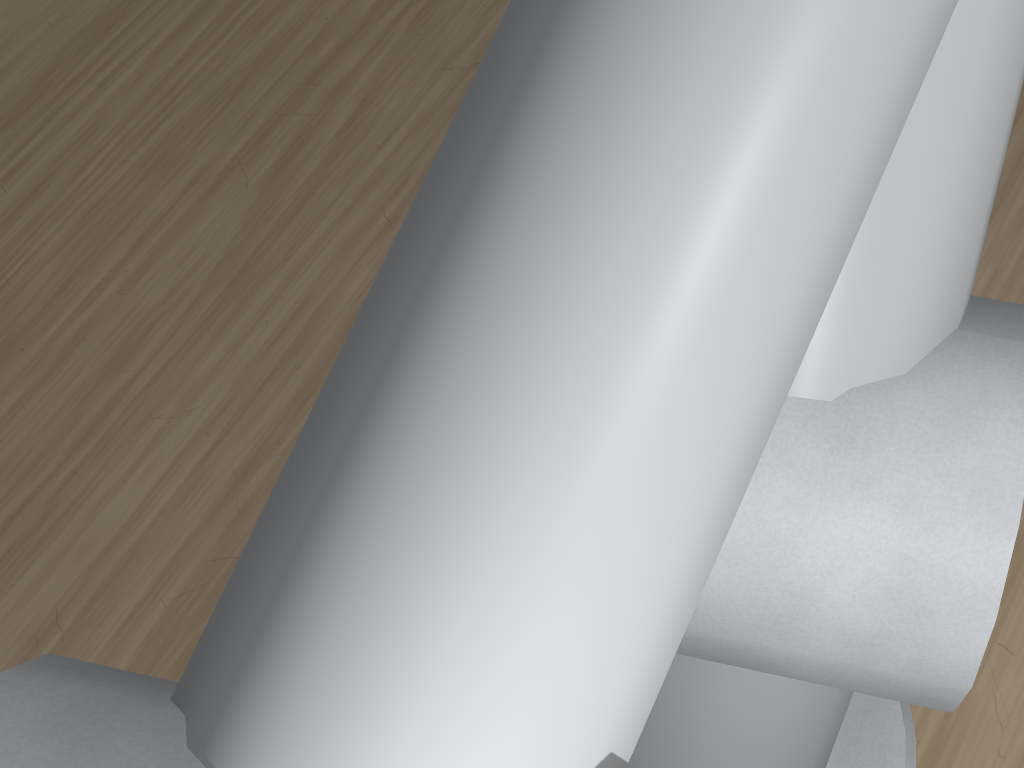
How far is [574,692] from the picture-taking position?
0.918ft

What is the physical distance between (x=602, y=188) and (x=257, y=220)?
43.5 centimetres

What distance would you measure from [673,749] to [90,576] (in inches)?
8.96

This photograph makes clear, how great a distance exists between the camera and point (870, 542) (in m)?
0.381

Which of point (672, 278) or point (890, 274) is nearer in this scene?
point (672, 278)

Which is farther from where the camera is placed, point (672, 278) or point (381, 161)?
point (381, 161)

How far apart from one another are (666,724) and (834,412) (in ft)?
0.409

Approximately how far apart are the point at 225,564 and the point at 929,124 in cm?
32.7

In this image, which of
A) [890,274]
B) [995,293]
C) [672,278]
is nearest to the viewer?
[672,278]

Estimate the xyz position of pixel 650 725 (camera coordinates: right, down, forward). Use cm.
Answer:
(3.7, 9.1, 47.6)

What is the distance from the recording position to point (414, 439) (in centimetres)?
28.1

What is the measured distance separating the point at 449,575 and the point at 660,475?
0.038m

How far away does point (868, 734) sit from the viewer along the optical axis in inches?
21.22

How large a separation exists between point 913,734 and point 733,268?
29.5cm

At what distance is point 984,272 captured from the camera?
2.285 feet

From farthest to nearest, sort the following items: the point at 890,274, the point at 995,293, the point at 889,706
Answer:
the point at 995,293
the point at 889,706
the point at 890,274

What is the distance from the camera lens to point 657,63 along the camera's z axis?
0.292 metres

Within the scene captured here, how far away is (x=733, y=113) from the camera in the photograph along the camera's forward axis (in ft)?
0.955

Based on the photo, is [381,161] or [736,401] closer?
[736,401]

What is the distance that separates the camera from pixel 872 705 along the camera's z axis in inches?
21.45

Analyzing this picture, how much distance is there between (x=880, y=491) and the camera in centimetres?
37.9

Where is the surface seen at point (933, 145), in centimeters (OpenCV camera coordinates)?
(8.6, -4.9, 36.7)

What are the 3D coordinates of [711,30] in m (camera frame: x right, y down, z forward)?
(0.033, -0.058, 0.292)
